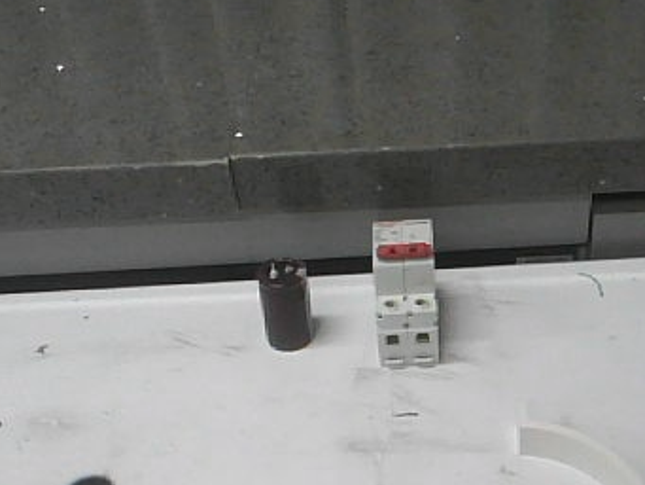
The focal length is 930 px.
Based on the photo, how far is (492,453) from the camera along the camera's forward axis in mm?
487

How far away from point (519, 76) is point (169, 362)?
11.78 inches

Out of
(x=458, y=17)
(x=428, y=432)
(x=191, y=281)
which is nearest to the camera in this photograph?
(x=428, y=432)

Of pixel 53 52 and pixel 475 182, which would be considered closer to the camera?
pixel 475 182

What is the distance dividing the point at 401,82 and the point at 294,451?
27.1 cm

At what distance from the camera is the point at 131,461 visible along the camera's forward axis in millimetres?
511

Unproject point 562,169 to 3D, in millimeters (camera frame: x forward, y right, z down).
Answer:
(566, 147, -45)

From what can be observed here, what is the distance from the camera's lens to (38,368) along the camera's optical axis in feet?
1.910

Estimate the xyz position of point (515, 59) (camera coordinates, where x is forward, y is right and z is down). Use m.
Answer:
(0.655, 0.136, -0.128)

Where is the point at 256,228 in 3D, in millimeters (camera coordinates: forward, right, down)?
(615, -43, -9)

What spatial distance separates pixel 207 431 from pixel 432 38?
1.124 ft

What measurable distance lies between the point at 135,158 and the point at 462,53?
245 millimetres

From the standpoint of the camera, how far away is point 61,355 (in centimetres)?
59.0

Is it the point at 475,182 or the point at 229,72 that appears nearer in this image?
the point at 475,182

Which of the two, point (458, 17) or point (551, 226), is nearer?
point (551, 226)

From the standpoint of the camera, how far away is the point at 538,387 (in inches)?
20.55

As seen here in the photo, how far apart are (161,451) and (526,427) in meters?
0.199

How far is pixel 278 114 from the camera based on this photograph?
2.037ft

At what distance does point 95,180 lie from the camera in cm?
58.9

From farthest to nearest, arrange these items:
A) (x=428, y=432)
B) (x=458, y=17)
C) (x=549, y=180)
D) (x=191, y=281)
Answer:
1. (x=458, y=17)
2. (x=191, y=281)
3. (x=549, y=180)
4. (x=428, y=432)

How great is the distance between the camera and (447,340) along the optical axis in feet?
1.847

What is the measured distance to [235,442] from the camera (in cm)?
51.4

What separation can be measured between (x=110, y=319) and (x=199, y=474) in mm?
157
